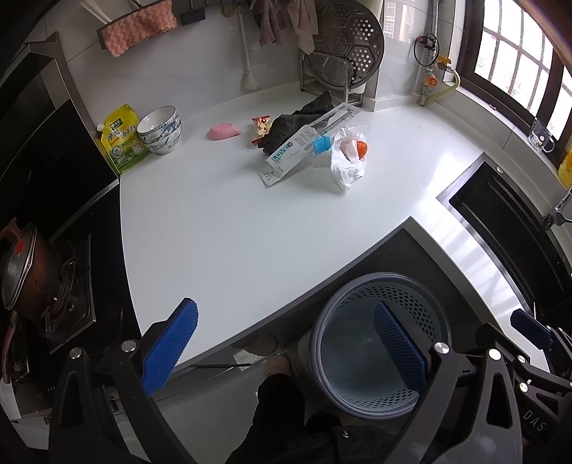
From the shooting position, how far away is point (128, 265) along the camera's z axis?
32.3 cm

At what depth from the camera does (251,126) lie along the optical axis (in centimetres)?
52.4

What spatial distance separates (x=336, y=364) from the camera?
499mm

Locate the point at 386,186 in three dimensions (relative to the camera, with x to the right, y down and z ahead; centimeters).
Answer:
(19.5, -10.3, 38.4)

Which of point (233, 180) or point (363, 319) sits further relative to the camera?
point (363, 319)

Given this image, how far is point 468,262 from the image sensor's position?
0.286 meters

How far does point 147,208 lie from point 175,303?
9.09 inches

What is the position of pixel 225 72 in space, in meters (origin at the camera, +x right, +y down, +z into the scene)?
(-0.177, -0.489, 0.489)

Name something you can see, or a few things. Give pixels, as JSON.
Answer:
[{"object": "trash basket", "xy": [379, 343]}, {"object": "stove", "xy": [68, 303]}]

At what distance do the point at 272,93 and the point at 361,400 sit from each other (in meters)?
0.873

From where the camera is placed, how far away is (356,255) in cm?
31.2

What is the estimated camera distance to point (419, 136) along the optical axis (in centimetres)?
48.5

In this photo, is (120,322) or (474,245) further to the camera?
(474,245)

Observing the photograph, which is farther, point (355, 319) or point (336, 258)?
point (355, 319)

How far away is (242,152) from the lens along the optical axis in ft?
1.509

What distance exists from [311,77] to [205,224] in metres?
0.655

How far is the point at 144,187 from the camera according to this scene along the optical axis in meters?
0.432

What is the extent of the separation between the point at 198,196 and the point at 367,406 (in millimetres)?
497
